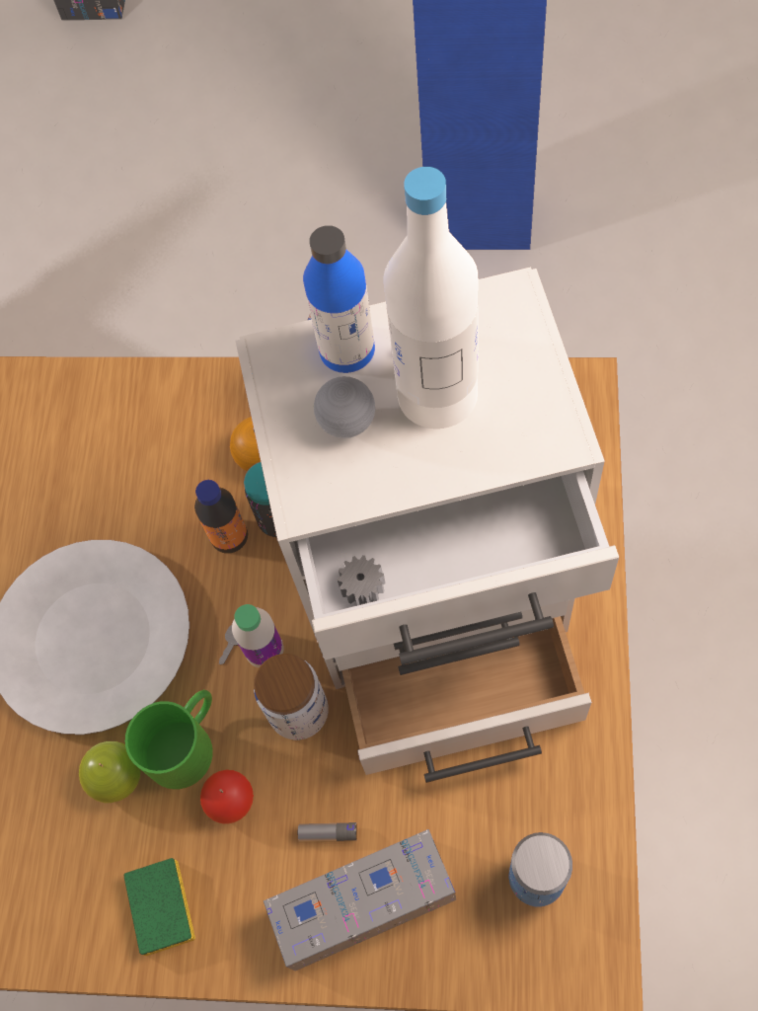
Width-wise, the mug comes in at 0.10 m.
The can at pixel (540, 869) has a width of 0.06 m.
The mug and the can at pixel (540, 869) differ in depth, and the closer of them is the can.
